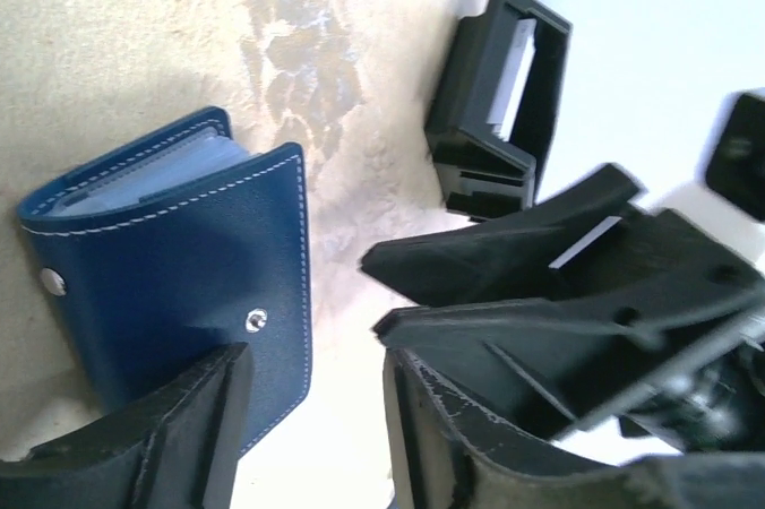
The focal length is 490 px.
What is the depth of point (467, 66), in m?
0.34
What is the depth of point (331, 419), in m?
0.33
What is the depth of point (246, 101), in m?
0.17
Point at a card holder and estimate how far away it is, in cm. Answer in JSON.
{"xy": [175, 265], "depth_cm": 12.1}
